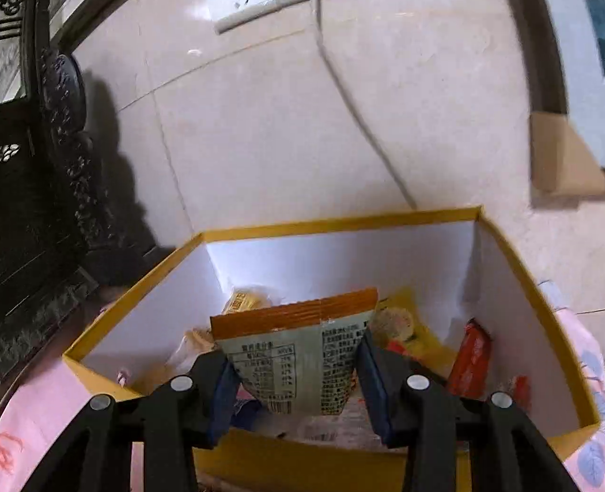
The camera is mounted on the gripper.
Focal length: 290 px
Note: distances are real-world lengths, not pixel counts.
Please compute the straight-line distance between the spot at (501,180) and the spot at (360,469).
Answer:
Around 30.8 centimeters.
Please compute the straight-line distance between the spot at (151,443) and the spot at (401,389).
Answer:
Around 6.6 centimeters.
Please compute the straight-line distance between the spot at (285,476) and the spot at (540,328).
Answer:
Around 15.3 centimeters.
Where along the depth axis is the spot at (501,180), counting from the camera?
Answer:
I'd estimate 26.2 centimeters.
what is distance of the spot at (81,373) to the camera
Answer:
14.3 centimeters or so.
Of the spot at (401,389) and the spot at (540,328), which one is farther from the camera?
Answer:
I'd go with the spot at (540,328).
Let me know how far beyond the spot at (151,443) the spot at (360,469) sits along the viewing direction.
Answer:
The spot at (360,469) sits 3.8 centimeters further back.
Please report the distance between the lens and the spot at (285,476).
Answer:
The depth is 10.6 centimeters.
